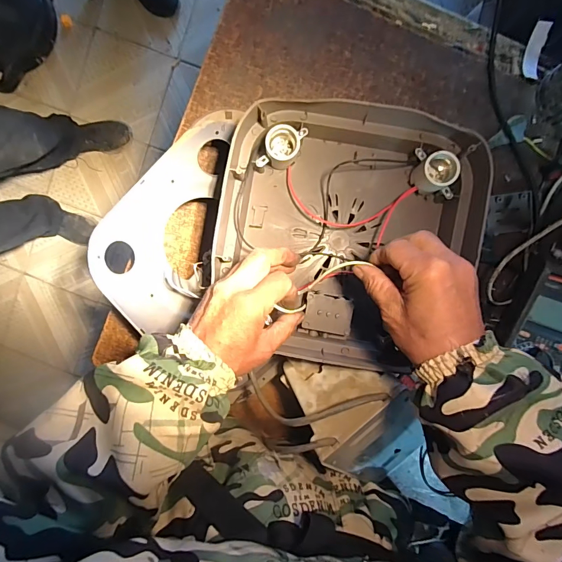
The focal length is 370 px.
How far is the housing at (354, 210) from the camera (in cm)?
40.7
